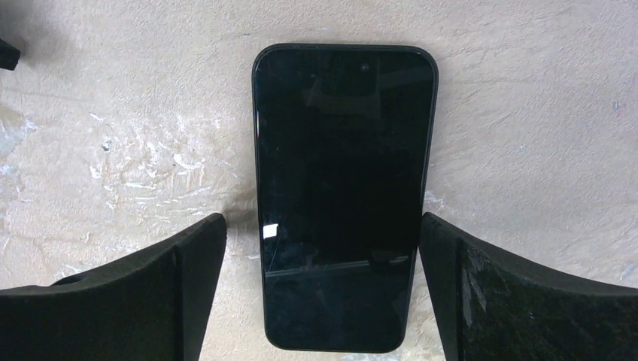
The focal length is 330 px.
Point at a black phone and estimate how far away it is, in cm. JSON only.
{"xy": [342, 196], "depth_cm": 14.3}
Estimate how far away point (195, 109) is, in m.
0.138
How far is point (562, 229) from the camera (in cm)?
15.5
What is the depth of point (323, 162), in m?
0.138
